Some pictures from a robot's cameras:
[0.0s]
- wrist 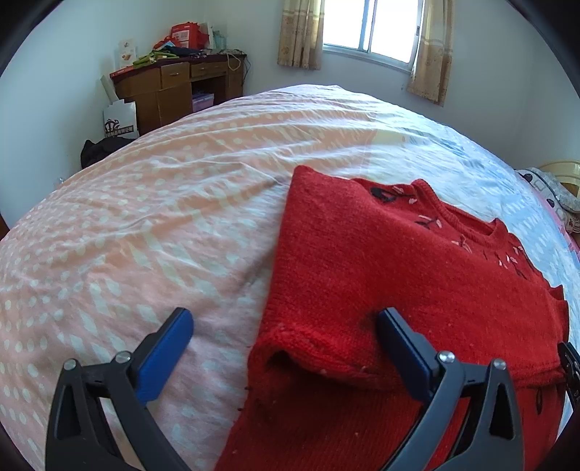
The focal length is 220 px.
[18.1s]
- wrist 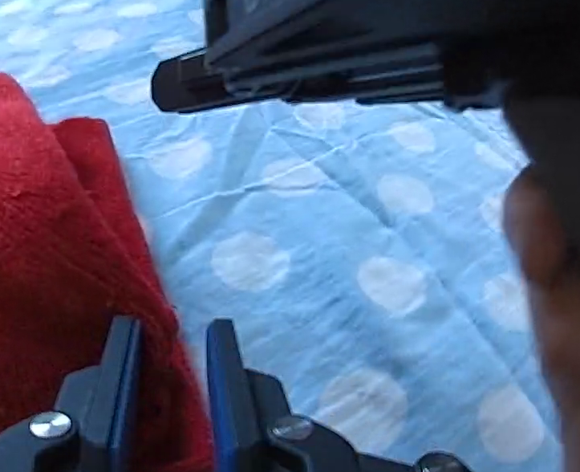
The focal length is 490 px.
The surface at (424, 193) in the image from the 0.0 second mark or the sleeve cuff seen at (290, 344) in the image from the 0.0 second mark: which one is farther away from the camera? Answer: The farther one is the surface at (424, 193) in the image from the 0.0 second mark.
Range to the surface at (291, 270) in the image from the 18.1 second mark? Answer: Estimated at 20.5 cm.
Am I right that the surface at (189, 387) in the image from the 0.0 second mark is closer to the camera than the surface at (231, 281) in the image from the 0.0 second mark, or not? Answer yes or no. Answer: Yes
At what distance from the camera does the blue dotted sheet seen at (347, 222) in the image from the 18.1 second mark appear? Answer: Looks like 23.2 cm.
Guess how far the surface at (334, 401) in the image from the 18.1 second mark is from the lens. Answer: Its depth is about 16.4 cm.
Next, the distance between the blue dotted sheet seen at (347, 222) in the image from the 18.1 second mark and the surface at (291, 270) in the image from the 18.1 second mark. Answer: Approximately 4.3 cm.
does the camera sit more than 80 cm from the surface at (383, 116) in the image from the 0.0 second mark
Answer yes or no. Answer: No
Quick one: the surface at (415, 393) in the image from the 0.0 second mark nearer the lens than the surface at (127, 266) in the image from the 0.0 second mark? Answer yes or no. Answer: Yes
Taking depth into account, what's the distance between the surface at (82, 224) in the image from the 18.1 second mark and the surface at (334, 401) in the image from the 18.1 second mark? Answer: Looks like 10.3 cm.
